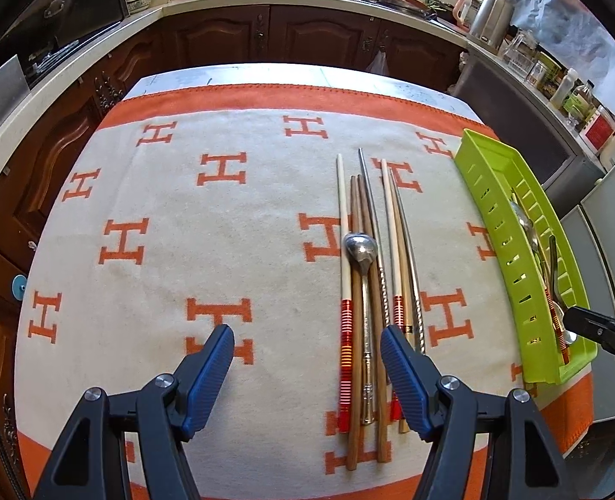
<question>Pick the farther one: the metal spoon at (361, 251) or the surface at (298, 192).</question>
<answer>the surface at (298, 192)</answer>
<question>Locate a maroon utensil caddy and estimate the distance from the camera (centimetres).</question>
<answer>not visible</answer>
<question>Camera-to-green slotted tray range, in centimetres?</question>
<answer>21.7 cm</answer>
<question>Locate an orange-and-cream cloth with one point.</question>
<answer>(229, 238)</answer>
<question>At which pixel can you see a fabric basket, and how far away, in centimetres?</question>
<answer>not in frame</answer>
